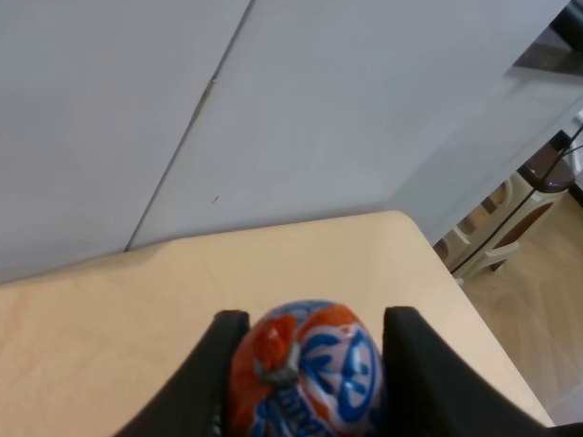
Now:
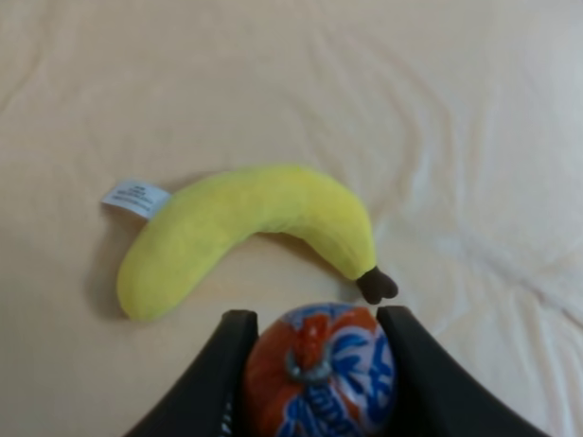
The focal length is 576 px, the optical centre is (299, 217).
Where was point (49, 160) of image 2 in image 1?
[3, 426]
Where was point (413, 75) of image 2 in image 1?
hidden
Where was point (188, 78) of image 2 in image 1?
[125, 351]
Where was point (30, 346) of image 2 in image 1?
out of view
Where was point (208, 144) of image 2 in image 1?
[136, 406]
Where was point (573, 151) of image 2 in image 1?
hidden
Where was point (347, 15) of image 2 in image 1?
[258, 293]
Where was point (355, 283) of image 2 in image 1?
out of view
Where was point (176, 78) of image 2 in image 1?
[114, 352]
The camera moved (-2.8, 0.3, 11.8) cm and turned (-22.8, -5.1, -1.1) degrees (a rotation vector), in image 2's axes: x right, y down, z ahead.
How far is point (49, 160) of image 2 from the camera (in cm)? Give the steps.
In image 1: (3, 426)
Lens distortion: small
With the camera's turn undone = (3, 426) rotated by (22.8, 5.1, 1.1) degrees = (78, 180)
Disparity in x = 78 - 49 = 29 px
Pixels from centre = 78 - 299 = -221 px
Depth = (focal length * move right - pixels from centre * move ahead) / disparity = (576 * (-2.8) - (-221) * 11.8) / 29 = (-1612.8 - (-2607.8)) / 29 = 995 / 29 = 34.3 cm
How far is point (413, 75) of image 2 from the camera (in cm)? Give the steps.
In image 1: hidden, so can't triangulate
Estimated depth ~ 48.9 cm
